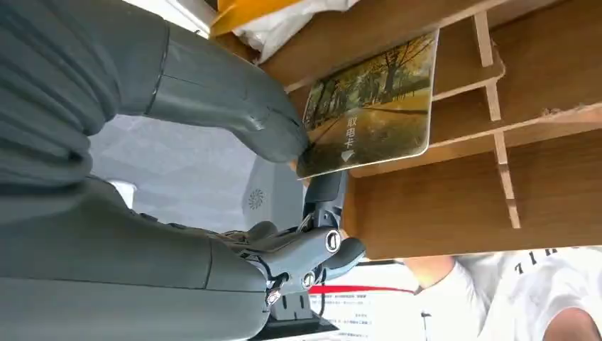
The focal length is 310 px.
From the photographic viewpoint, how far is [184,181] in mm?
2678

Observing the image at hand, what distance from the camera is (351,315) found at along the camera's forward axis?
5.697 m

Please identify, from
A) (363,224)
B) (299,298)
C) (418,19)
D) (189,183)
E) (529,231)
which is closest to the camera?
(418,19)

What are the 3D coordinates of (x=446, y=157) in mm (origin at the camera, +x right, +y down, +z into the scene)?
(99, -10, 209)

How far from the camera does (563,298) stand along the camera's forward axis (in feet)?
2.107

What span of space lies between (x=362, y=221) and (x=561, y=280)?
690mm

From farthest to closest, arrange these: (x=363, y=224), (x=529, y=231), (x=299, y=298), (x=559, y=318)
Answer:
(x=299, y=298) > (x=559, y=318) > (x=363, y=224) > (x=529, y=231)

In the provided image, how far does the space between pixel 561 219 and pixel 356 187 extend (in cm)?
12.8

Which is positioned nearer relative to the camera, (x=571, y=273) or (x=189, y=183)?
(x=571, y=273)

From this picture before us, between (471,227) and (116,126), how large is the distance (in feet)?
6.681

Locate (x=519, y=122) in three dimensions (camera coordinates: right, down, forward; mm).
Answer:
(88, -20, 123)

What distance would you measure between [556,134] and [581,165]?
2.1 cm

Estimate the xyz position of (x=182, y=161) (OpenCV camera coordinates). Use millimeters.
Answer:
(-877, -81, 2266)

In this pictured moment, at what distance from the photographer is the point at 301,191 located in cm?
143.1

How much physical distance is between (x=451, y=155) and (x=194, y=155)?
2.150 meters

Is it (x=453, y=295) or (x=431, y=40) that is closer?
(x=431, y=40)

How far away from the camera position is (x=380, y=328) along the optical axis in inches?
210.01

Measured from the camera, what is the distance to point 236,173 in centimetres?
249.8

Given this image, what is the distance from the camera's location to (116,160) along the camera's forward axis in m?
2.263

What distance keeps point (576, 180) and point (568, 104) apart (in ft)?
0.258

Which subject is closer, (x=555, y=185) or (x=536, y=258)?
(x=555, y=185)

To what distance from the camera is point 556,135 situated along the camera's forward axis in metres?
0.178

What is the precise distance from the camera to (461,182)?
202mm
